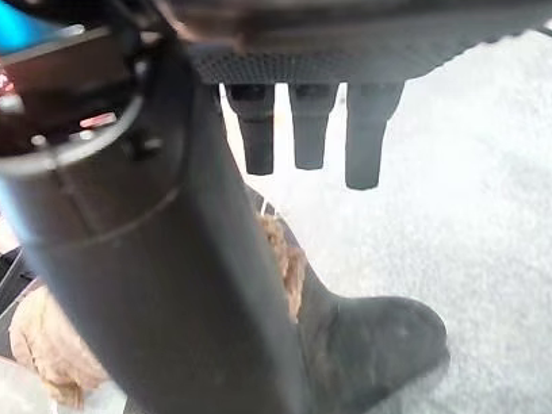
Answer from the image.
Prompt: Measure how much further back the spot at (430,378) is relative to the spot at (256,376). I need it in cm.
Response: approximately 38.5 cm

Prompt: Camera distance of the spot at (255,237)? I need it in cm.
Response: approximately 7.8 cm

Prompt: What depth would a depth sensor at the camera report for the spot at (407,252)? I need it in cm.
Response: approximately 58.6 cm

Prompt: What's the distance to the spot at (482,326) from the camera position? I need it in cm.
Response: approximately 46.1 cm

